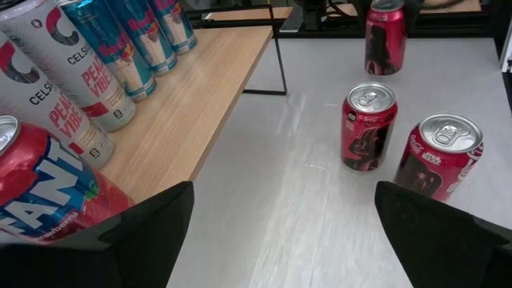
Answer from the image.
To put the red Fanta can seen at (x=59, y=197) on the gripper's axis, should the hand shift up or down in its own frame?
down
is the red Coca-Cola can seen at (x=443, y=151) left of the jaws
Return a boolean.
false
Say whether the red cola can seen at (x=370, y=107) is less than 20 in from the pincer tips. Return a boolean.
true
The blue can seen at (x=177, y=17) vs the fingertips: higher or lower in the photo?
higher
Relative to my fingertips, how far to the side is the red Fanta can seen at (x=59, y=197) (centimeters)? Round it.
left: 13 cm
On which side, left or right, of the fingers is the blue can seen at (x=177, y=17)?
left
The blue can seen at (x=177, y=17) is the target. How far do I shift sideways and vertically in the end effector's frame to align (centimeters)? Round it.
left: 13 cm and up: 11 cm
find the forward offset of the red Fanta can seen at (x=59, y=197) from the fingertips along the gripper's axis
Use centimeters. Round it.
~4 cm
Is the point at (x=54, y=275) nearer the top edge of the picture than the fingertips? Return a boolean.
false
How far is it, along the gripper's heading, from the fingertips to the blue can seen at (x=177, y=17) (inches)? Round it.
~13 in
